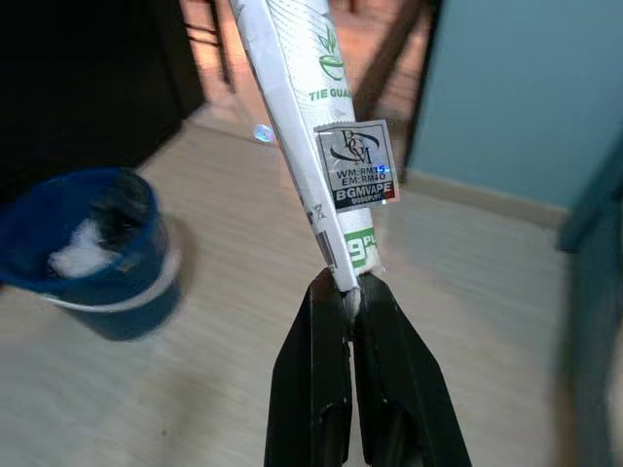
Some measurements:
From the lens, the point at (568, 209) is about ninety-seven centimetres away.
Of the point at (327, 240) and the point at (182, 344), the more distant from the viewpoint is the point at (182, 344).
From the point at (182, 344) to the point at (364, 322) it is eighty-seven centimetres.
